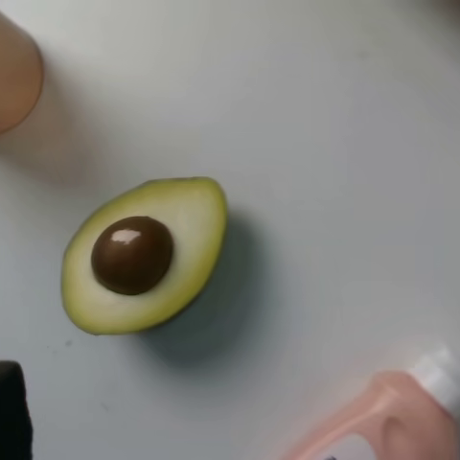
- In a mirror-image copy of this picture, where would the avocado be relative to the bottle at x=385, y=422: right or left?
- Right
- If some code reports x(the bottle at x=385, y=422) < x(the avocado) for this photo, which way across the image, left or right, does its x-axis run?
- Left
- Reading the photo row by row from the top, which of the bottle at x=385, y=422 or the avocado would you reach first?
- The avocado
